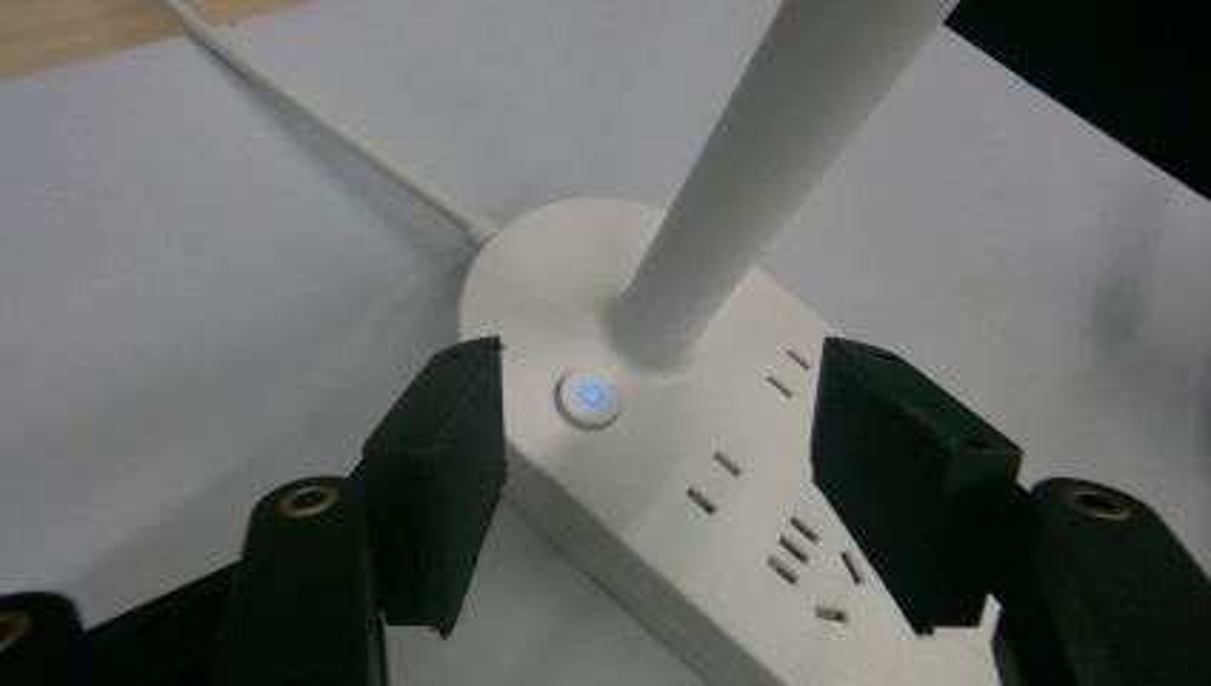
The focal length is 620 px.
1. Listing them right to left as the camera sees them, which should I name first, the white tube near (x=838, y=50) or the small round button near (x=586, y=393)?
the white tube
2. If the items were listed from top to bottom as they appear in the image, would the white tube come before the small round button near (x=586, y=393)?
yes
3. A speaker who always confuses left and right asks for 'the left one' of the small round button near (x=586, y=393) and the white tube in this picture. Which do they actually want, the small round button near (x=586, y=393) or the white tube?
the white tube
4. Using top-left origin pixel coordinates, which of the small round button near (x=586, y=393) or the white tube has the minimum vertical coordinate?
the white tube
